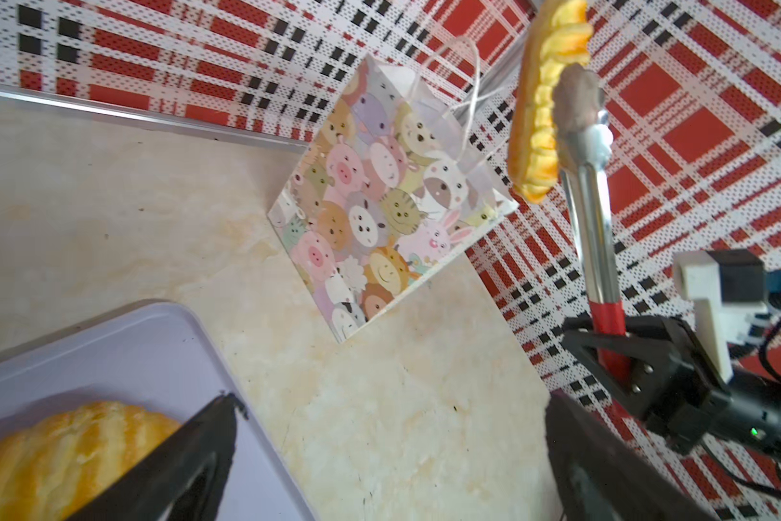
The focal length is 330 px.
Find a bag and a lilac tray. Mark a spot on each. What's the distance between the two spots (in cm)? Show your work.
Bag: at (392, 196), depth: about 34.7 cm
Lilac tray: at (145, 359), depth: about 29.9 cm
Difference across the image: about 27.0 cm
Depth difference = 34.7 - 29.9 = 4.8 cm
Distance = sqrt(difference across the image^2 + depth difference^2) = sqrt(27.0^2 + 4.8^2) = 27.4 cm
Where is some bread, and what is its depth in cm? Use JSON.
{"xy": [559, 30], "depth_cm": 23.3}
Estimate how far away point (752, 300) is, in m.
0.233
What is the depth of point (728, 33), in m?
0.549
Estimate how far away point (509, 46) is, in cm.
74.8
